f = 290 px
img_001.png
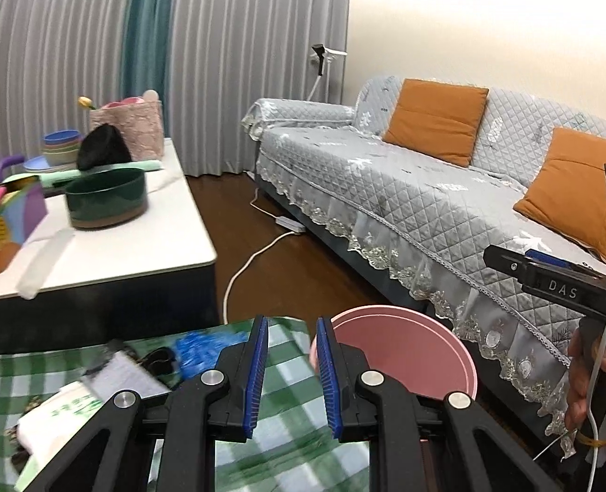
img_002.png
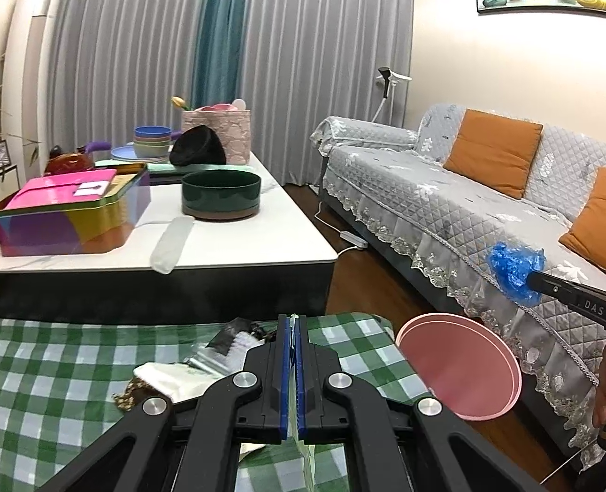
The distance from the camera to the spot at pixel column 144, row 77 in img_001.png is 1464 millimetres.
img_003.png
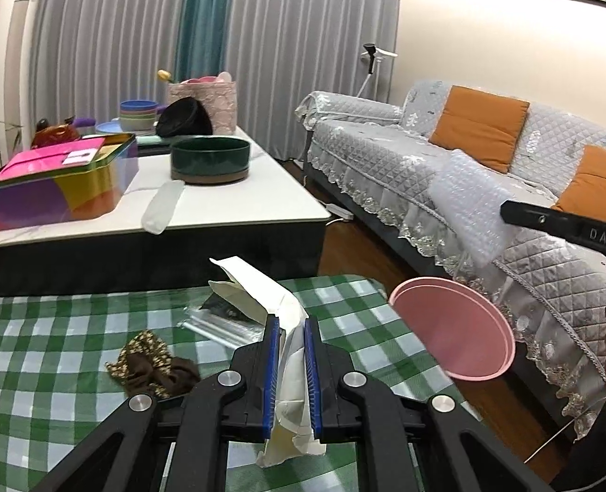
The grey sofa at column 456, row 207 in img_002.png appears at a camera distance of 790 millimetres.
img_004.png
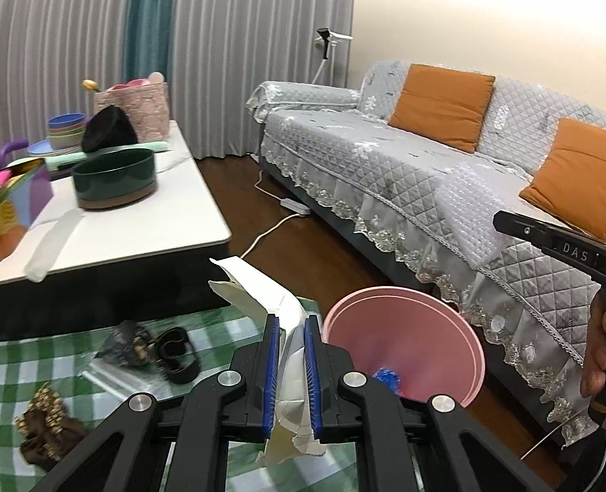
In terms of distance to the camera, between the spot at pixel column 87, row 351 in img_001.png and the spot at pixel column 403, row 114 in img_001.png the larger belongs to the spot at pixel column 403, row 114 in img_001.png.
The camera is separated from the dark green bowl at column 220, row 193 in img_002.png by 439 millimetres.
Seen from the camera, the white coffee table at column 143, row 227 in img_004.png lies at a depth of 311 millimetres.
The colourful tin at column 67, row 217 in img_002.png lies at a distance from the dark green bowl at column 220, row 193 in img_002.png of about 239 millimetres.
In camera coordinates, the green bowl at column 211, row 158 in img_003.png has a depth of 423 millimetres.
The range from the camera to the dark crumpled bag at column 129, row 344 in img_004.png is 251 millimetres.
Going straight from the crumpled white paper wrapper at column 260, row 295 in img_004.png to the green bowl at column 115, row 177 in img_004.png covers 330 millimetres.
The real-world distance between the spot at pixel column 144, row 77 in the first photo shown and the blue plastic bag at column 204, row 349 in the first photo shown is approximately 1954 millimetres.
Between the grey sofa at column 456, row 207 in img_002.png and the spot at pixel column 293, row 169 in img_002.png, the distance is 1663 millimetres.
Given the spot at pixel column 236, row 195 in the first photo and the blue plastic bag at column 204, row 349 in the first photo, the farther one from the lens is the spot at pixel column 236, row 195 in the first photo.
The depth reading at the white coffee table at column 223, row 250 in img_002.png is 373 millimetres.
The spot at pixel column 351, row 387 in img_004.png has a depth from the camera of 70 millimetres.
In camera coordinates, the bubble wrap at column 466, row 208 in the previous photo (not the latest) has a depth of 211 millimetres.
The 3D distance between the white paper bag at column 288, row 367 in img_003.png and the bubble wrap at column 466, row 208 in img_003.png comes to 190 millimetres.
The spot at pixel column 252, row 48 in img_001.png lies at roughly 1772 millimetres from the camera.
